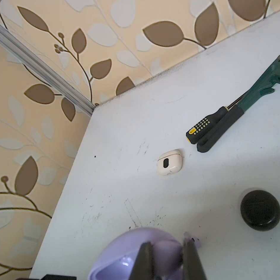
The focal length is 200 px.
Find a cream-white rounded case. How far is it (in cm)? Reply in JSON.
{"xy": [169, 162], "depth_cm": 38.5}
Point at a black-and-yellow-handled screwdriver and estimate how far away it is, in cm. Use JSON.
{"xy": [205, 124], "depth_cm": 37.9}
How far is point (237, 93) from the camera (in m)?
0.41
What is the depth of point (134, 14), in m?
0.54
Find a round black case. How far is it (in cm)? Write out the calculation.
Pixel: (260, 210)
Endpoints: (247, 224), (274, 197)
Size in pixels = sqrt((274 - 247)^2 + (224 - 197)^2) = 38 px
Actual size: about 4.8 cm
Distance from the camera = focal length * actual size / size in pixels = 200 * 4.8 / 38 = 25.3 cm
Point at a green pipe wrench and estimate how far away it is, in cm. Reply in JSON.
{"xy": [275, 80], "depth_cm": 35.9}
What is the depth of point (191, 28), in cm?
54.9
